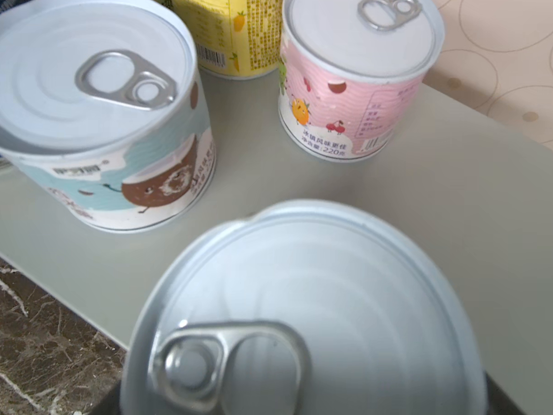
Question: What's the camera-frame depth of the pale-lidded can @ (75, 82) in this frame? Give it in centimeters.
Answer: 10.1cm

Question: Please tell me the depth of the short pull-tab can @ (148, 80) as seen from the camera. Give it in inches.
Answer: 4.2in

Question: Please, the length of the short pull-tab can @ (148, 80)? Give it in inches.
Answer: 1.3in

